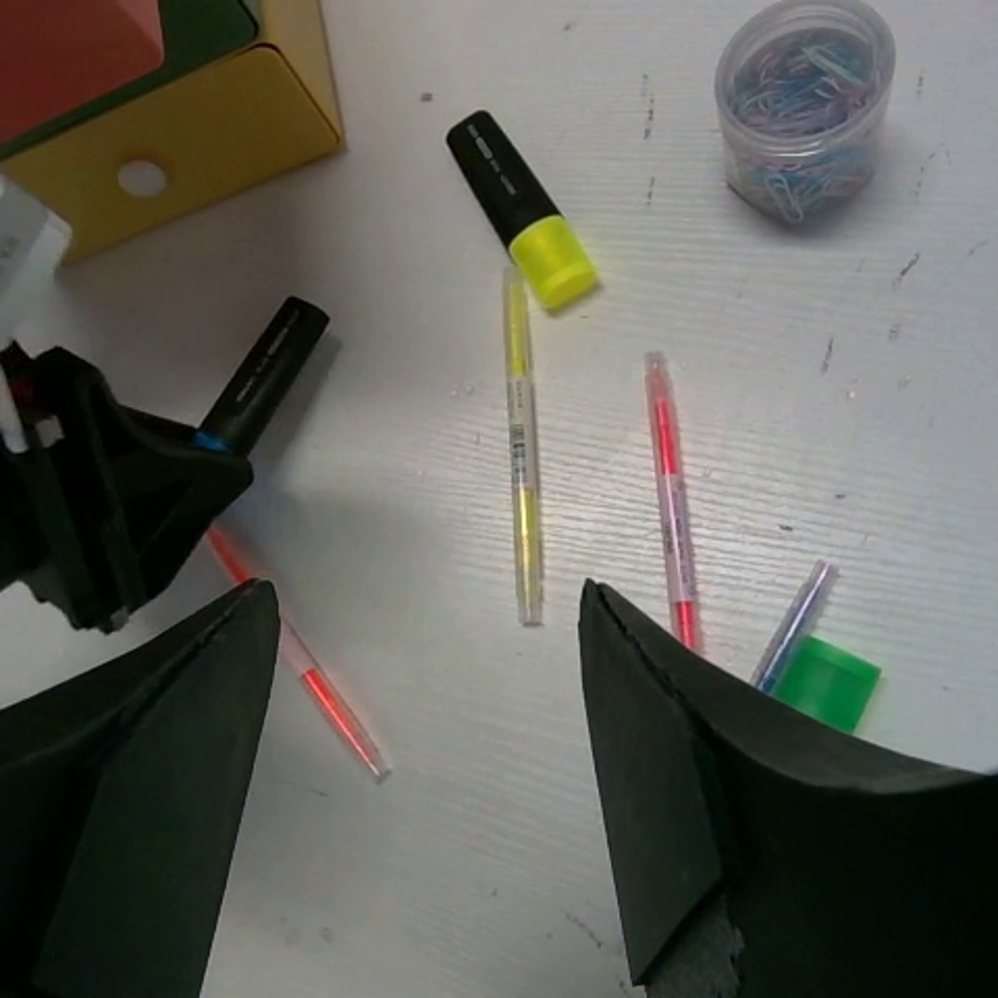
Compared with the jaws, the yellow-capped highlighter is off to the right.
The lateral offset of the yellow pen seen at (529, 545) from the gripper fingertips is 3.2 cm to the right.
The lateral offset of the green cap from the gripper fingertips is 12.7 cm to the right.
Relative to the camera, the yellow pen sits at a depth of 32.4 cm.
